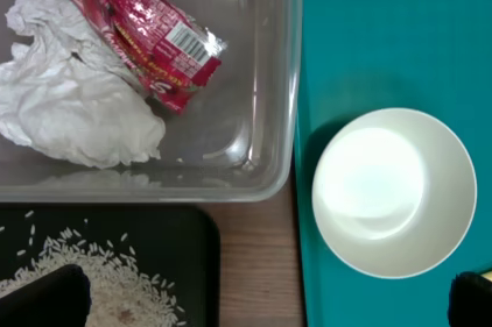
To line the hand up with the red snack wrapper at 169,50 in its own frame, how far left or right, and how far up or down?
left 0.070 m, up 0.021 m
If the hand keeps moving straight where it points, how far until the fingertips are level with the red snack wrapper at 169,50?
0.195 m
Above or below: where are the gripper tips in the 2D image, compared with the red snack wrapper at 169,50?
below
